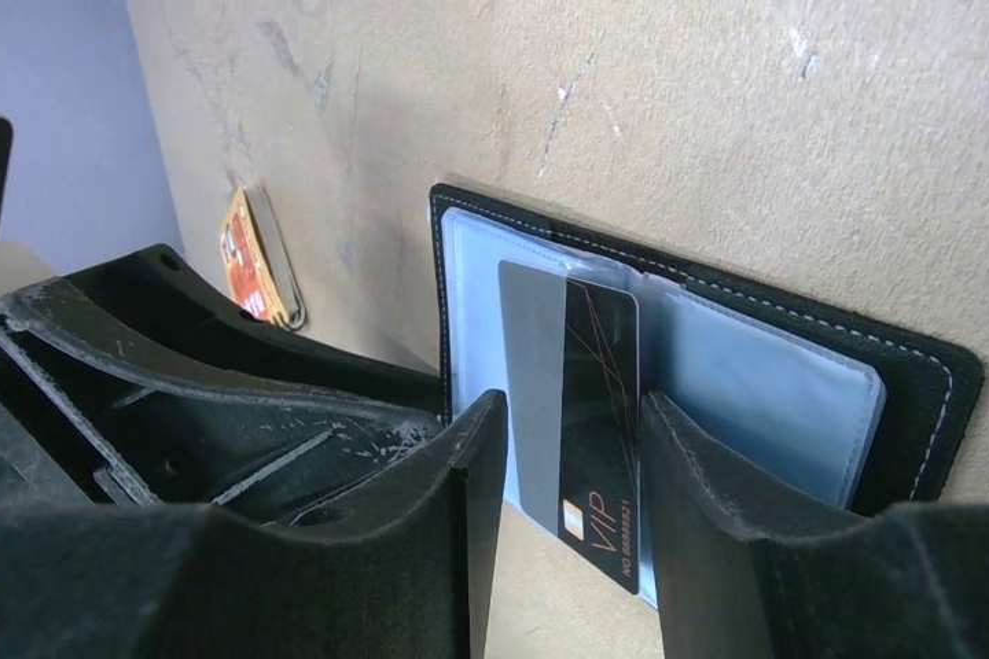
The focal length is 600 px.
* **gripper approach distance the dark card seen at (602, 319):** 1.2 cm
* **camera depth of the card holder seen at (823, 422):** 11.3 cm
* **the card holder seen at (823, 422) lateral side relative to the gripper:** Right
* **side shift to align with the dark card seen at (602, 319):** Right by 0.7 cm
